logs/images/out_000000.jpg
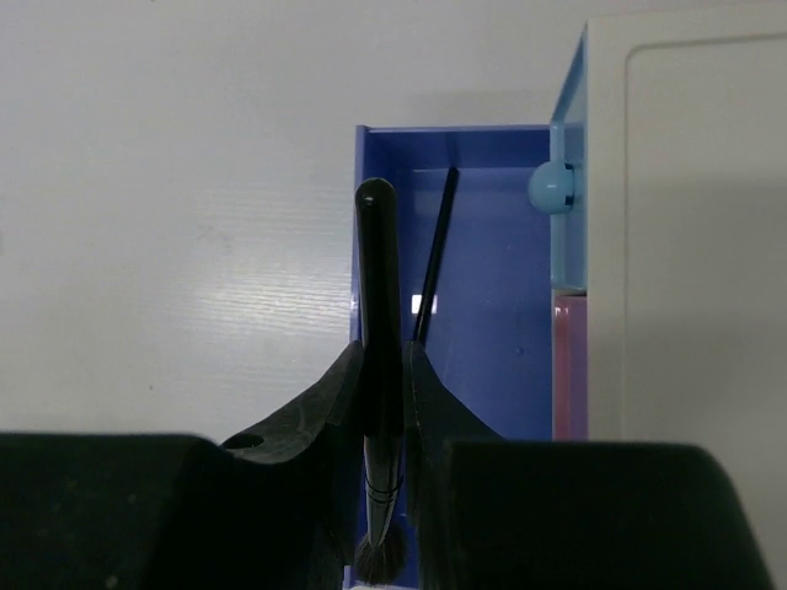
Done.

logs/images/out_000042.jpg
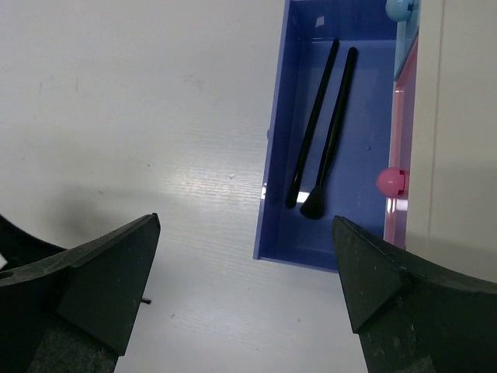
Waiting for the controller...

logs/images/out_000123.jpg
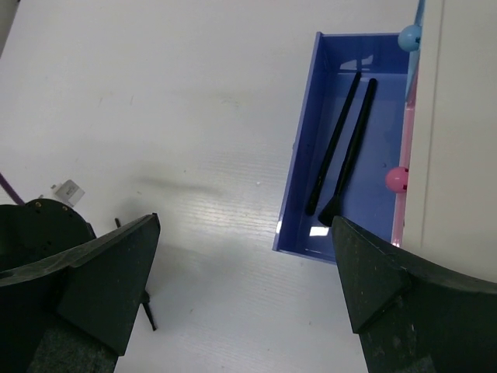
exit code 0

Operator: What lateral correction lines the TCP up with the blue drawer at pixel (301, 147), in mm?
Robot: 51 mm right.
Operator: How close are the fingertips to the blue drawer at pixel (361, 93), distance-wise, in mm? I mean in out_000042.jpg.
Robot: 221 mm.
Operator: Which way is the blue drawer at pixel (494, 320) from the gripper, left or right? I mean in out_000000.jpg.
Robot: Right.
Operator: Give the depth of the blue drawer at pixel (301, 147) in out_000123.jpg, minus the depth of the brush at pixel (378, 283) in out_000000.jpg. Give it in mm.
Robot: 198 mm.
